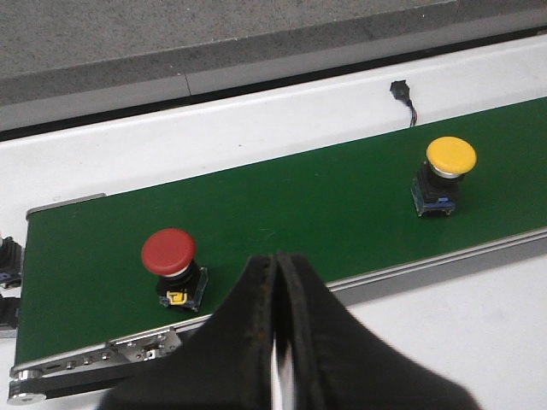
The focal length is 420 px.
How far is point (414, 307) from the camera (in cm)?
41.6
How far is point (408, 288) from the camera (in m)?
0.427
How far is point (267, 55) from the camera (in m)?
0.552
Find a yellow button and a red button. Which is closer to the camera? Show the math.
Yellow button: pixel (450, 154), depth: about 35.0 cm
Red button: pixel (169, 249), depth: about 31.3 cm
Compare the depths: 31.3 < 35.0
Answer: red button
